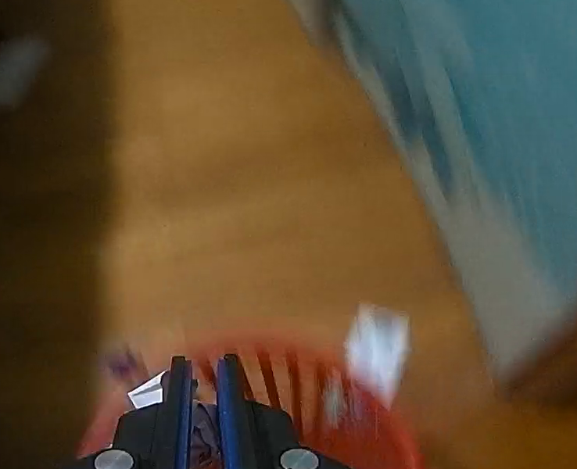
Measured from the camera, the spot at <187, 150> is 87 cm away.
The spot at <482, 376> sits 61 cm from the camera.
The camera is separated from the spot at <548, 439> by 56 cm.
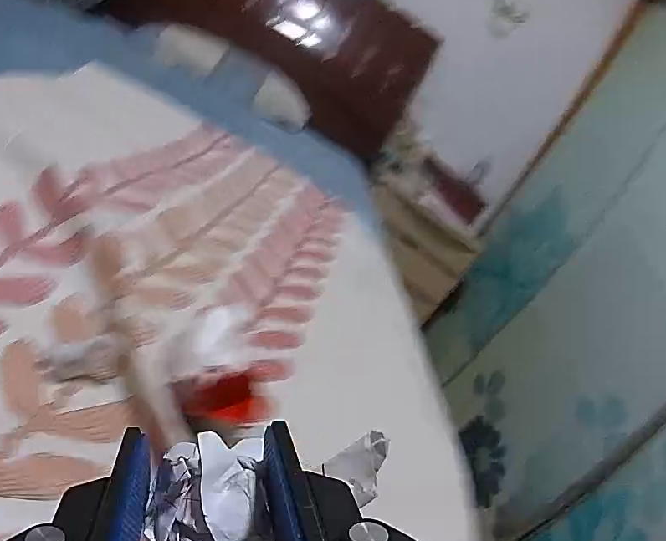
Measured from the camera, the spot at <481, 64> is 211 cm away.
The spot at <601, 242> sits 155 cm from the camera.
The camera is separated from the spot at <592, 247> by 157 cm.
